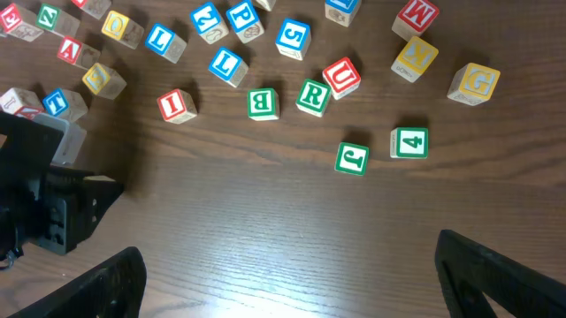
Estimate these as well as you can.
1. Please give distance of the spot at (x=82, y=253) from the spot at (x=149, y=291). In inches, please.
about 4.3 in
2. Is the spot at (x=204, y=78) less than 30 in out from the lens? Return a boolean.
true
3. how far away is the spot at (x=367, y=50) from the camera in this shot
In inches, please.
about 12.8 in
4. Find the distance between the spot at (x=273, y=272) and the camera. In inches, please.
about 13.4 in
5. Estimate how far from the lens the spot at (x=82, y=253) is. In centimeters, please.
about 38.4 cm
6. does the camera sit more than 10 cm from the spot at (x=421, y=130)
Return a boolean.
true
